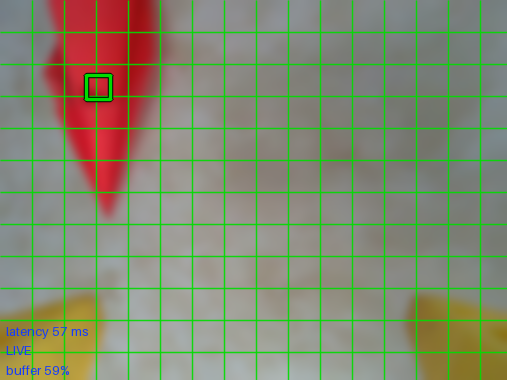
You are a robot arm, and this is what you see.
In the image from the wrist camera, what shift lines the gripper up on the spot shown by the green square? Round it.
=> 0.12 m left / 0.04 m up
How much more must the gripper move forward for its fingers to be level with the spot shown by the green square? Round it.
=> 0.19 m
